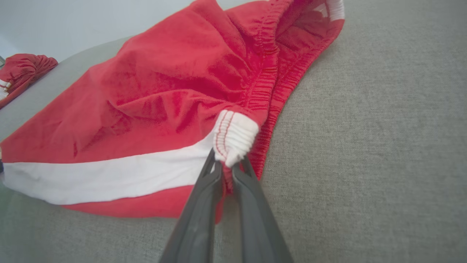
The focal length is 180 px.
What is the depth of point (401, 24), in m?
0.165
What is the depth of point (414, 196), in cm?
8.9
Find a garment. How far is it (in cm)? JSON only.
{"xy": [175, 88], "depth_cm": 13.8}
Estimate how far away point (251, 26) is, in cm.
14.7
